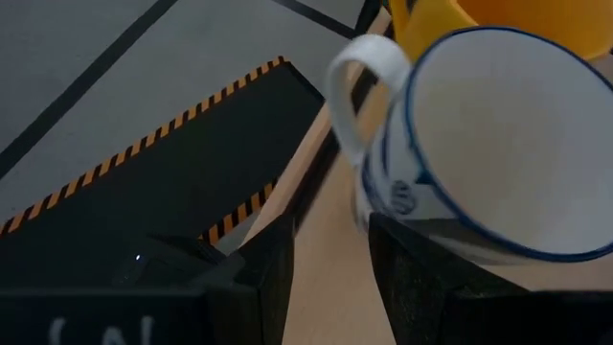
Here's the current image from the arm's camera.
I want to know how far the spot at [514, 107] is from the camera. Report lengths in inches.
4.5 inches.

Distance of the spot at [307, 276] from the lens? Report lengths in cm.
17.7 centimeters.

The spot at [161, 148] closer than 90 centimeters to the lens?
No.

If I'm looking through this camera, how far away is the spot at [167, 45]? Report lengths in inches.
54.3 inches.

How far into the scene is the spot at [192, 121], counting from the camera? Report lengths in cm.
120.4 centimeters.

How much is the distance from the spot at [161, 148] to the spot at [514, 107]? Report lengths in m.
1.217 meters.

